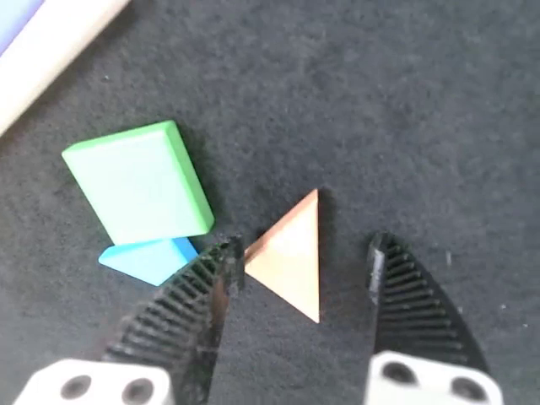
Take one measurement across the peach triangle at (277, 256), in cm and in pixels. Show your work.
Actual size ~ 2.5 cm
Edge pixels: (244, 257), (318, 256)
Size in the image = sqrt((318 - 244)**2 + (257 - 256)**2) = 74 px
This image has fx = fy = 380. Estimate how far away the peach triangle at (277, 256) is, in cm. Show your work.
Depth = focal length * actual size / size in the image = 380 * 2.5 / 74 = 12.8 cm
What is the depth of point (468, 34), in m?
0.086
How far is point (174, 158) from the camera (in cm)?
10.7
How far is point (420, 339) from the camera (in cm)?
8.5
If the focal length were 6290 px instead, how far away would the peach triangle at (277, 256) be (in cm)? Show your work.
Depth = focal length * actual size / size in the image = 6290 * 2.5 / 74 = 212.5 cm
